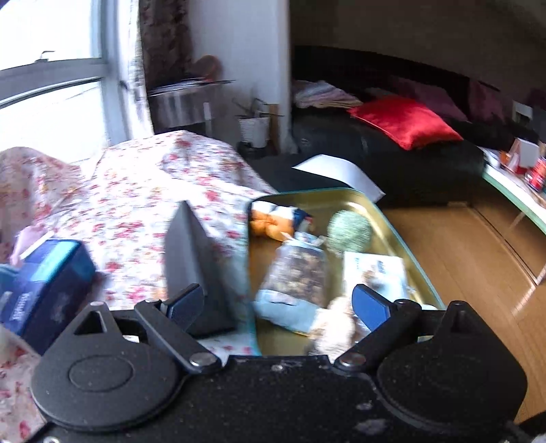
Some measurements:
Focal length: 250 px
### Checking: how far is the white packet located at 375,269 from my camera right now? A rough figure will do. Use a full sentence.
The white packet located at 375,269 has a depth from the camera of 27 cm.

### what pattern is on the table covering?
It has a pink and red floral print on a white background.

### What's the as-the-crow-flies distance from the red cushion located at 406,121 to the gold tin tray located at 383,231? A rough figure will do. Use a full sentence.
distance from the red cushion located at 406,121 to the gold tin tray located at 383,231 is roughly 82 cm

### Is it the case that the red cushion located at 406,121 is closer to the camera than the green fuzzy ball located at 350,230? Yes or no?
no

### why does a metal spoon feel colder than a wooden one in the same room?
Metal conducts heat away from your hand faster than wood does, so it feels colder at the same temperature.

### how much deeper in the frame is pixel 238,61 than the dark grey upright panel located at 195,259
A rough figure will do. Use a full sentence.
The depth gap between the dark grey upright panel located at 195,259 and the farther pixel 238,61 is 78 cm.

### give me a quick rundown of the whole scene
A black two-jaw gripper is in front of a table with a floral cover, where a gold-toned container holds a mix of small items. Behind it there's a dark sofa or bed with a bright cushion on it, plus a window on the left. The floor on the right looks like wood.

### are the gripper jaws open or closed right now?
They're open, with a wide gap between the two fingertips.

